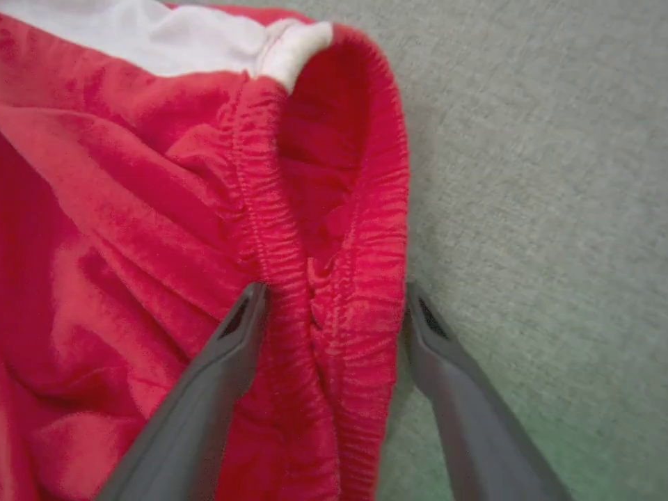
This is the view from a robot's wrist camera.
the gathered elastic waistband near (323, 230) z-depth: 10.4 cm
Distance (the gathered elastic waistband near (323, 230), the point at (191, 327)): 4.8 cm
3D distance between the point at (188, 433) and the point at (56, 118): 11.4 cm
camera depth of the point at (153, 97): 11.3 cm
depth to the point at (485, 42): 11.9 cm
